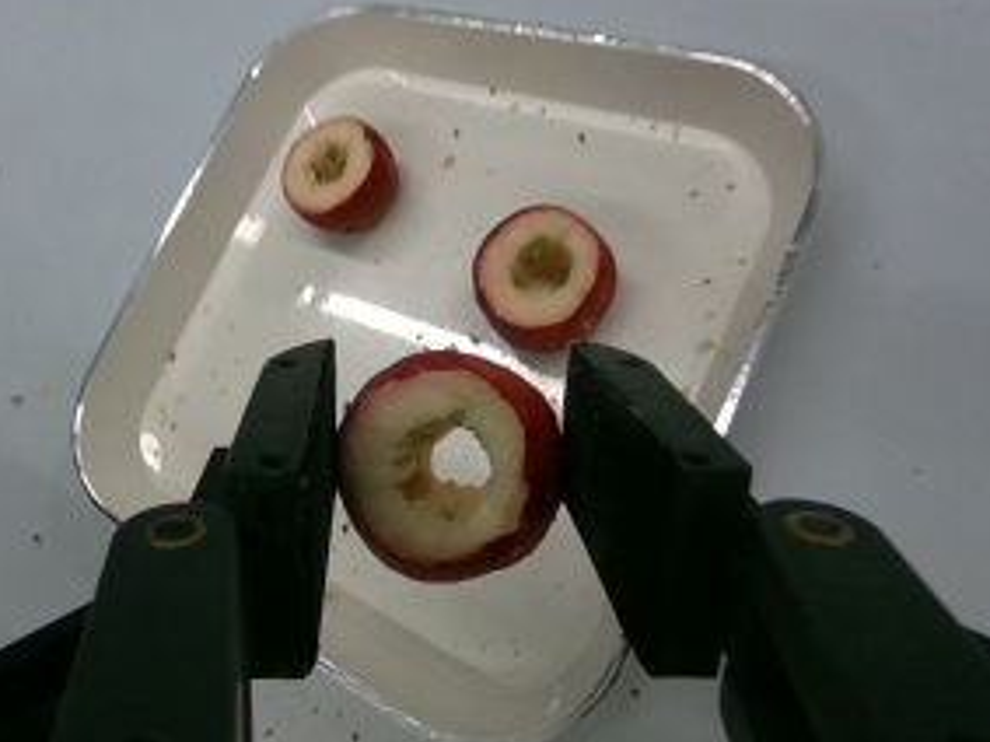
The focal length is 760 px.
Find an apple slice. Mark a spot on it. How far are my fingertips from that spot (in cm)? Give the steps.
Where the fingertips would meet: at (447, 397), depth ≈ 11.2 cm
Apple slice: at (446, 530), depth ≈ 8.1 cm
Ahead = object depth - fingertip depth = 8.1 - 11.2 = -3.1 cm
Right of the fingertips ≈ -0.3 cm
Down from the fingertips ≈ 1.2 cm
Distance = sqrt(ahead^2 + right^2 + down^2) = sqrt((-3.1)^2 + (-0.3)^2 + 1.2^2) = 3.3 cm
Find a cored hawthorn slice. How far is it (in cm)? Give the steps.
Location: (543, 274)
Edge pixels: (495, 229), (593, 328)
Size in the image = sqrt((593 - 495)^2 + (328 - 229)^2) = 139 px
Real size ≈ 2.9 cm
Depth = focal length * real size / size in the image = 760 * 2.9 / 139 = 15.9 cm
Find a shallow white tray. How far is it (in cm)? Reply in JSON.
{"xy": [652, 134], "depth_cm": 17.8}
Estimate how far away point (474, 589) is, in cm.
16.2
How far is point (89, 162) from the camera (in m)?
0.264
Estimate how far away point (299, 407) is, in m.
0.083
